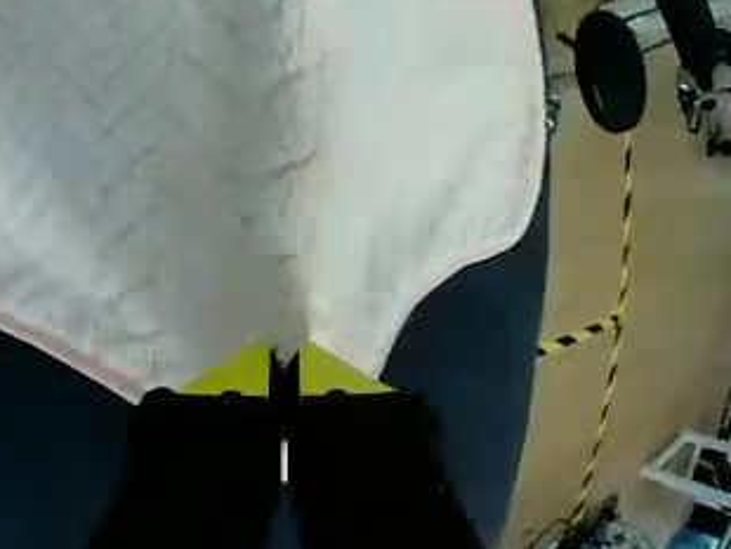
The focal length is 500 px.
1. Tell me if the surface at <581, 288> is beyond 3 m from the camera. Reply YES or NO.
NO
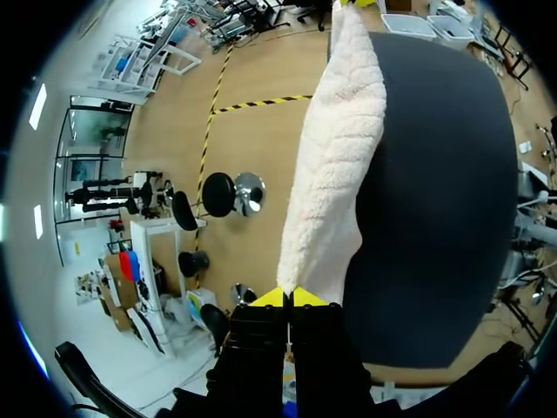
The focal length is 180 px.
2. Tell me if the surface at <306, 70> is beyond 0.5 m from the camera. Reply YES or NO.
YES
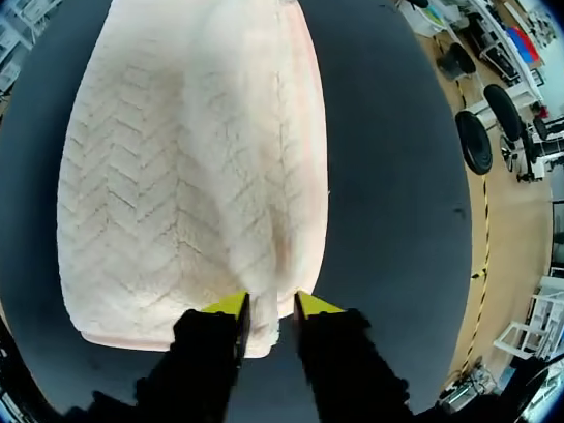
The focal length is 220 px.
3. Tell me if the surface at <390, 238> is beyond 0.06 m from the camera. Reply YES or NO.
YES
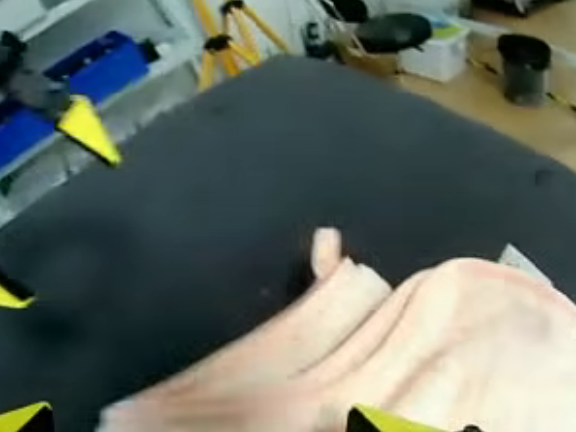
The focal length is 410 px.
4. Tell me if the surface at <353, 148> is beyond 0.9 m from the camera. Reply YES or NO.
NO
